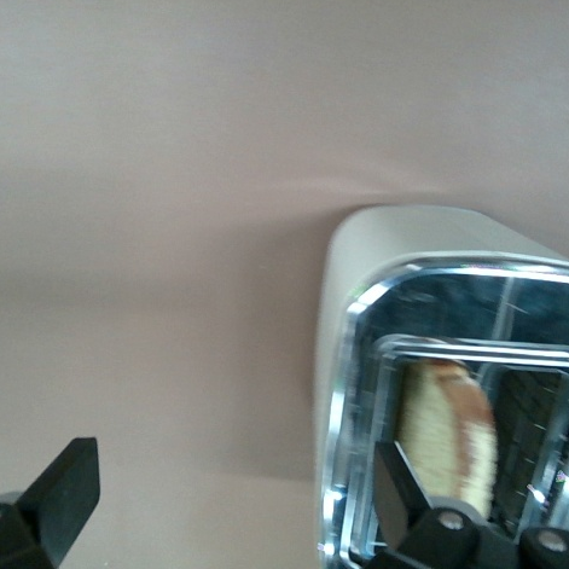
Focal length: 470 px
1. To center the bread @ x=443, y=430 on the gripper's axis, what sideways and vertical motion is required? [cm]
right 10.0 cm and down 2.6 cm
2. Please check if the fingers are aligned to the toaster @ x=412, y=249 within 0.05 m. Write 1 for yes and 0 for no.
0
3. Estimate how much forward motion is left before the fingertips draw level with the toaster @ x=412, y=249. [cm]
9.6 cm
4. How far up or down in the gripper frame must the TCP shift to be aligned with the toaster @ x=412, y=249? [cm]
up 6.6 cm
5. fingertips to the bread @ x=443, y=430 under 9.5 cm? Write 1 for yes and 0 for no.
0
